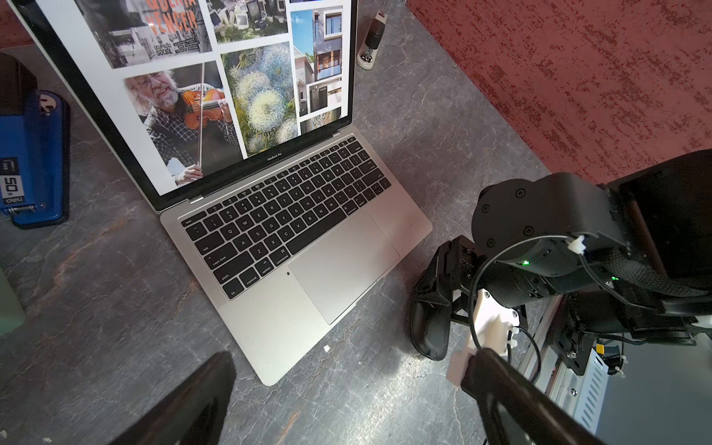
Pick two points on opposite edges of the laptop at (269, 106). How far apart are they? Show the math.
Real size ≈ 31.0 cm
Endpoints: (141, 192), (355, 50)
Apparent size = √((355 − 141)² + (192 − 50)²) = 257 px
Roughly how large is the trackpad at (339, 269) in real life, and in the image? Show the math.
Real size ≈ 13.2 cm
Endpoints: (307, 294), (384, 236)
Apparent size = √((384 − 307)² + (294 − 236)²) = 96 px
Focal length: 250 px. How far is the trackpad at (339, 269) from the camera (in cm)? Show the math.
Depth = focal length × real size ÷ apparent size = 250 × 13.2 ÷ 96 = 34.4 cm
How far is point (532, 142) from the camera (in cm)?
64.7
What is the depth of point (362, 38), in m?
0.546
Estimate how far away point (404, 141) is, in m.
0.470
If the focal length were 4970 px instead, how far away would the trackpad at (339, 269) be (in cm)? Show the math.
Depth = focal length × real size ÷ apparent size = 4970 × 13.2 ÷ 96 = 683.4 cm
